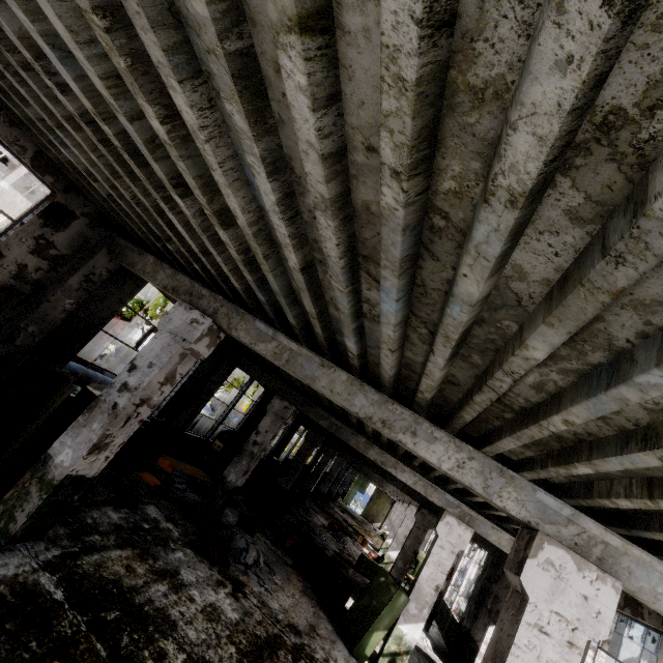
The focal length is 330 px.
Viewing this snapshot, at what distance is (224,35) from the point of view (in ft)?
5.24

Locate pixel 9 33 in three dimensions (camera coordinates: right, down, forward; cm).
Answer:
(-271, -251, 279)

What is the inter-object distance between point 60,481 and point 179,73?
5296 millimetres

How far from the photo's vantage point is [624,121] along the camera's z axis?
111cm

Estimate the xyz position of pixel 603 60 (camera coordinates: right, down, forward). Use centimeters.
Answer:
(78, -78, 95)

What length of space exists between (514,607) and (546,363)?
9.94ft

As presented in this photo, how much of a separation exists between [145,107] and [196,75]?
2.28ft

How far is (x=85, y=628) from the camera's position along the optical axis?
4.03 metres

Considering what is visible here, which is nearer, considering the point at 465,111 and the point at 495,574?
the point at 465,111

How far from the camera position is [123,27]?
6.80 feet

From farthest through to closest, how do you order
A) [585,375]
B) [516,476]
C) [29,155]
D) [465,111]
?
[29,155]
[516,476]
[585,375]
[465,111]

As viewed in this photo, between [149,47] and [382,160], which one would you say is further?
[149,47]

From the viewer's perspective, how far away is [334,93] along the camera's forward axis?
161 centimetres

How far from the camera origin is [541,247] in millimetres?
1670

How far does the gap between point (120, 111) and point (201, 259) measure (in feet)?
7.96

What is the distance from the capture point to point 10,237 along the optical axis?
5516 millimetres

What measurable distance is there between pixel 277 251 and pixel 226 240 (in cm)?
66

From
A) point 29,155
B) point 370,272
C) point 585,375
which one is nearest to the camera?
point 585,375

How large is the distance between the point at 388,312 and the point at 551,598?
3425 mm

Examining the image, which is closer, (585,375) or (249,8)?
(249,8)

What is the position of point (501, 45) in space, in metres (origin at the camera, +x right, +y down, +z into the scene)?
(0.58, -0.98, 1.13)

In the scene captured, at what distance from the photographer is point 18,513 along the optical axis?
4477mm

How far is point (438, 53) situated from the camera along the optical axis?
120 centimetres
